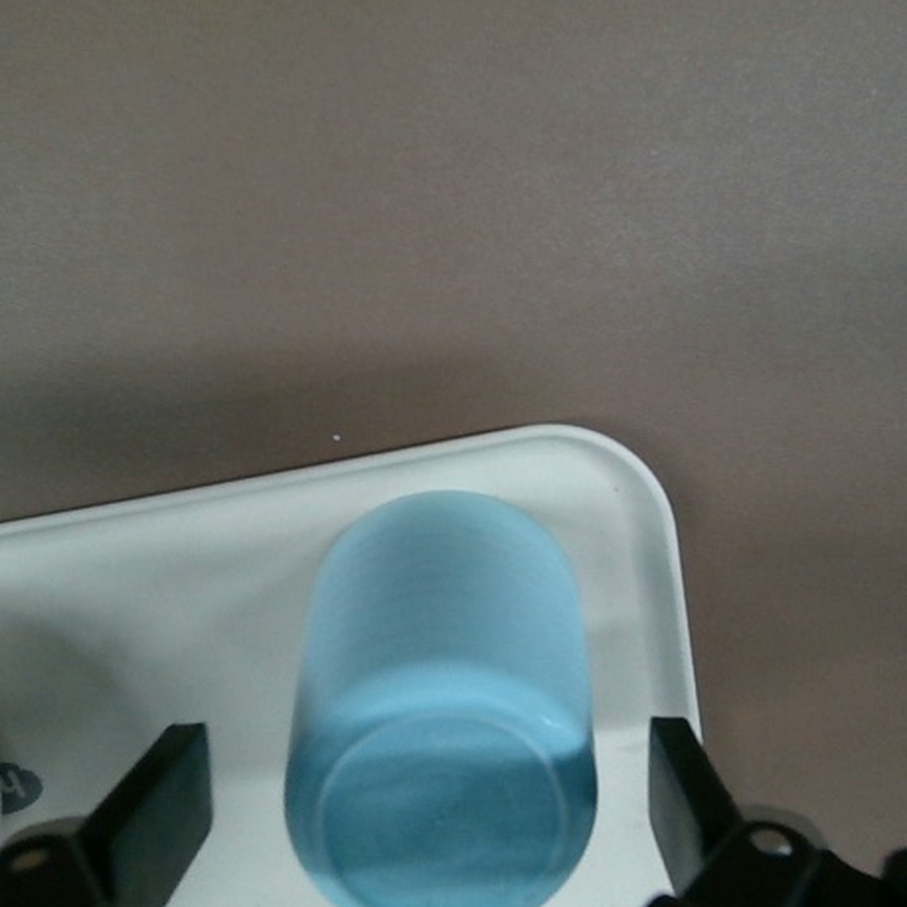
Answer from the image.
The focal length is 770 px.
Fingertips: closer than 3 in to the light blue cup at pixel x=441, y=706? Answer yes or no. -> Yes
